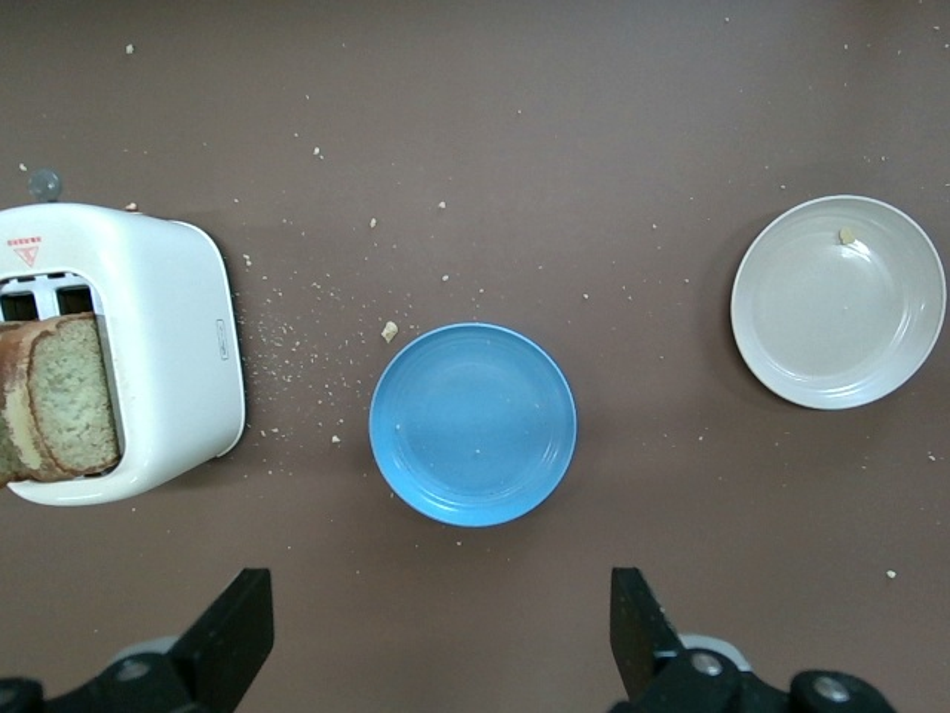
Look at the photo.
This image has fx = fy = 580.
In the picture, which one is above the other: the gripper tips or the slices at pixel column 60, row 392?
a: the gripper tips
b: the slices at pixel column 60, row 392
b
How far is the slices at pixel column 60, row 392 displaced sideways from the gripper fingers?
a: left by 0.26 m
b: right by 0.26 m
a
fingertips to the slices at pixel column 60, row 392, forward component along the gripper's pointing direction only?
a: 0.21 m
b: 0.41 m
a
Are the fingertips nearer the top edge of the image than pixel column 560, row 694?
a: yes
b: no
a
